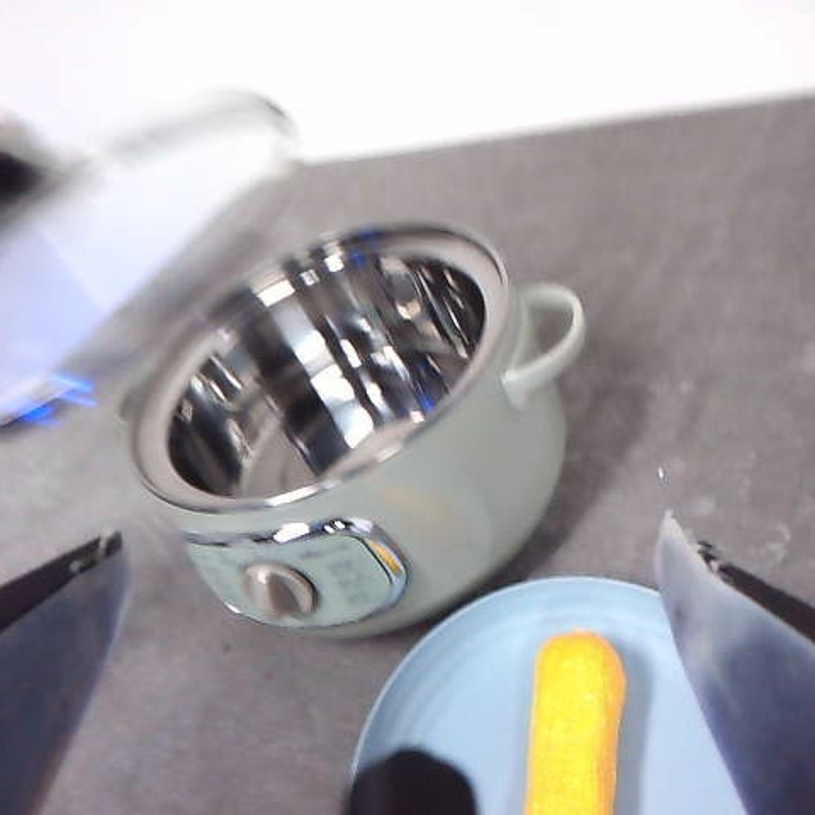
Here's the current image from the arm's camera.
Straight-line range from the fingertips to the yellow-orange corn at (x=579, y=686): 9.4 inches.
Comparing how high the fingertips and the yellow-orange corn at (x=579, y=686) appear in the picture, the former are higher.
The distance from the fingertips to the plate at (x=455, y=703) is 11.3 inches.
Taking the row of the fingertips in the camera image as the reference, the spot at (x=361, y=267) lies above it.
